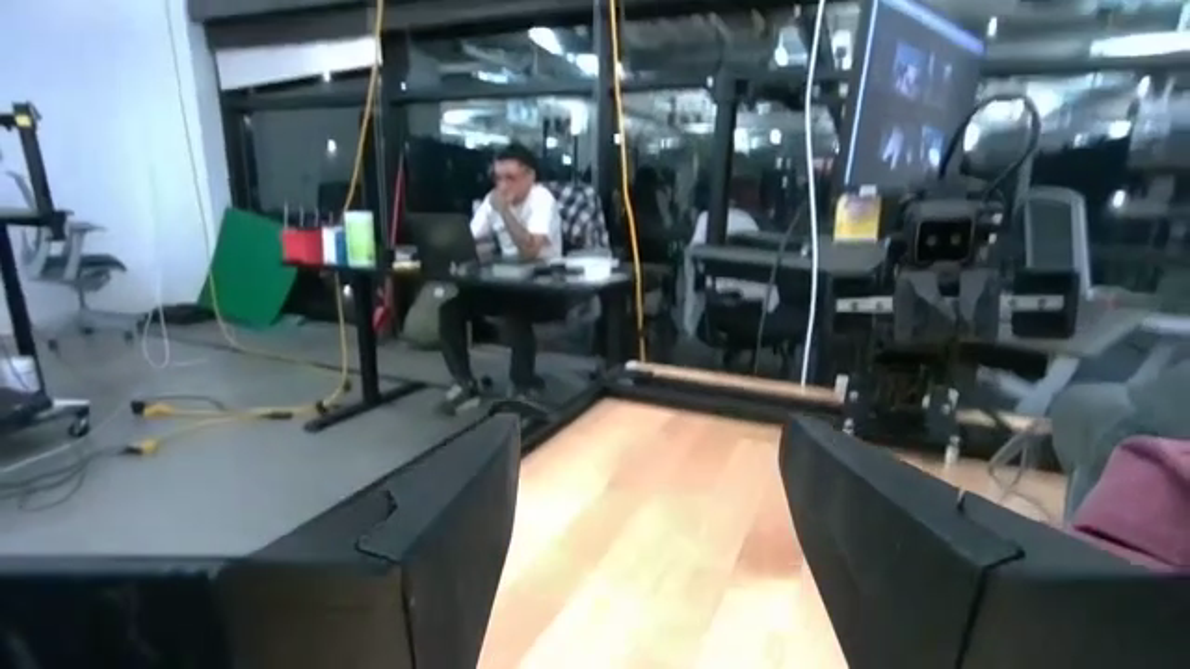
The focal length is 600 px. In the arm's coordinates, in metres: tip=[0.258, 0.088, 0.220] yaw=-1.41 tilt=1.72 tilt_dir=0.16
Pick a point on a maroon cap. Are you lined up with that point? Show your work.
Maroon cap: at (1135, 511)
Spot straight below the gripper: below the image
Offset right in the image ≈ 0.194 m
Offset up in the image ≈ 0.104 m
Image right, in the arm's axes = (cos(yaw), sin(yaw)) = (cos(-1.41), sin(-1.41)) = (0.160, -0.987)
Image up, in the arm's axes = (-sin(yaw), cos(yaw)) = (0.987, 0.160)
Move = offset right * image right + offset up * image up = 0.194 * (0.160, -0.987) + 0.104 * (0.987, 0.160) = (0.134, -0.175) m
New position = tip + move = (0.258, 0.088) + (0.134, -0.175) = (0.392, -0.087) m
Distance to move = sqrt(0.134^2 + (-0.175)^2) = 0.220 m
Lined up (within 0.02 m)? 0.220 >= 0.02, so no
